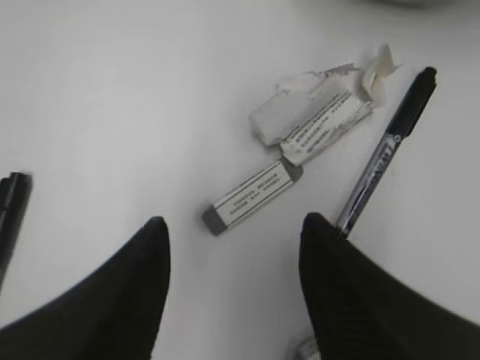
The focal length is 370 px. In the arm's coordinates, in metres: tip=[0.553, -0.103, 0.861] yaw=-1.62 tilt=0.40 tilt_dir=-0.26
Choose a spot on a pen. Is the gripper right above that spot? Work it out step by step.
Pen: pixel (386, 150)
Going straight down, the gripper lands at: (222, 208)
Offset right in the image ≈ 0.098 m
Offset up in the image ≈ 0.032 m
Image right, in the arm's axes = (cos(yaw), sin(yaw)) = (cos(-1.62), sin(-1.62)) = (-0.049, -0.999)
Image up, in the arm's axes = (-sin(yaw), cos(yaw)) = (0.999, -0.049)
Move = offset right * image right + offset up * image up = 0.098 * (-0.049, -0.999) + 0.032 * (0.999, -0.049) = (0.027, -0.099) m
Target = tip + move = (0.553, -0.103) + (0.027, -0.099) = (0.580, -0.202) m
Distance to move = sqrt(0.027^2 + (-0.099)^2) = 0.103 m
Lined up (within 0.02 m)? 0.103 >= 0.02, so no
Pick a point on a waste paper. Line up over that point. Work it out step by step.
Waste paper: pixel (315, 112)
Going straight down, the gripper lands at: (222, 208)
Offset right in the image ≈ 0.048 m
Offset up in the image ≈ 0.051 m
Image right, in the arm's axes = (cos(yaw), sin(yaw)) = (cos(-1.62), sin(-1.62)) = (-0.049, -0.999)
Image up, in the arm's axes = (-sin(yaw), cos(yaw)) = (0.999, -0.049)
Move = offset right * image right + offset up * image up = 0.048 * (-0.049, -0.999) + 0.051 * (0.999, -0.049) = (0.049, -0.050) m
Target = tip + move = (0.553, -0.103) + (0.049, -0.050) = (0.602, -0.153) m
Distance to move = sqrt(0.049^2 + (-0.050)^2) = 0.070 m
Lined up before moving (within 0.02 m)? 0.070 >= 0.02, so no
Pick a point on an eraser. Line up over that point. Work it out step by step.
Eraser: pixel (251, 196)
Going straight down, the gripper lands at: (222, 208)
Offset right in the image ≈ 0.016 m
Offset up in the image ≈ 0.006 m
Image right, in the arm's axes = (cos(yaw), sin(yaw)) = (cos(-1.62), sin(-1.62)) = (-0.049, -0.999)
Image up, in the arm's axes = (-sin(yaw), cos(yaw)) = (0.999, -0.049)
Move = offset right * image right + offset up * image up = 0.016 * (-0.049, -0.999) + 0.006 * (0.999, -0.049) = (0.005, -0.016) m
Target = tip + move = (0.553, -0.103) + (0.005, -0.016) = (0.558, -0.119) m
Distance to move = sqrt(0.005^2 + (-0.016)^2) = 0.017 m
Lined up before moving (within 0.02 m)? 0.017 < 0.02, so yes
